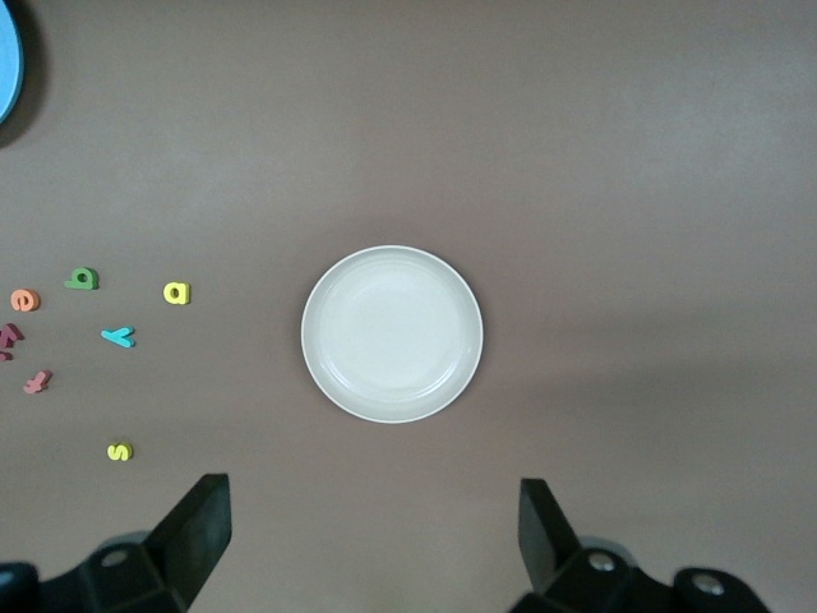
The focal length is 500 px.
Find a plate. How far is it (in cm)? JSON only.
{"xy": [392, 319], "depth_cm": 55.8}
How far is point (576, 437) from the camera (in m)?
0.585
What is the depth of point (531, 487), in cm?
14.5
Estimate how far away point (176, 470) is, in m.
0.601
